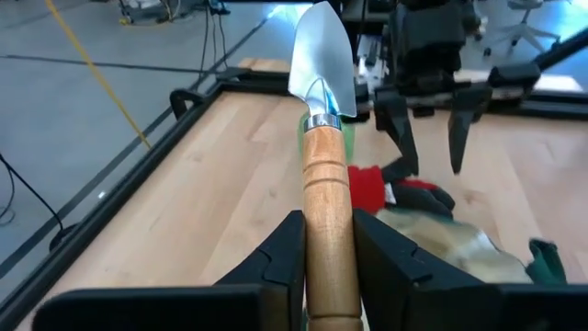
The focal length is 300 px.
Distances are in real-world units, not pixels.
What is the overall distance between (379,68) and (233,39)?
2.944m

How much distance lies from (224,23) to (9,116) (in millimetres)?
2338

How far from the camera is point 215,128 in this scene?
55.2 centimetres

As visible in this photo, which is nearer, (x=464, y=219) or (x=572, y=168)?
(x=464, y=219)

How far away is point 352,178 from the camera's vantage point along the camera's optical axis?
1.181 ft

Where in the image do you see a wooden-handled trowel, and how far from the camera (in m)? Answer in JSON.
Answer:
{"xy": [323, 138], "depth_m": 0.112}

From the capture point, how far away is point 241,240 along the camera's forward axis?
1.212ft

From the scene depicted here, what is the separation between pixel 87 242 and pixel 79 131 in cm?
226.4

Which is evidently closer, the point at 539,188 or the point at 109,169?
the point at 539,188

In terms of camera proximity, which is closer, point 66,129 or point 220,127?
point 220,127

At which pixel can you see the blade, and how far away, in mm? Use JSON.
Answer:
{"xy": [321, 63], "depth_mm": 133}

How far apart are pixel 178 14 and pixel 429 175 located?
14.986 ft

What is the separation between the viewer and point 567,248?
1.106 ft

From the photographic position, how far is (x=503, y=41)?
2.642 meters

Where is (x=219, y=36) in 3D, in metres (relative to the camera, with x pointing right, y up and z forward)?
(-0.883, 1.509, 3.385)

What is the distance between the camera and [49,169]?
1875 mm

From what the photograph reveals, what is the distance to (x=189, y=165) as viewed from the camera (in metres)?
0.480

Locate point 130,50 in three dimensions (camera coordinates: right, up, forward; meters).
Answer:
(-1.850, 1.315, 3.278)

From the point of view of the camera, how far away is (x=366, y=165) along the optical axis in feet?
1.508
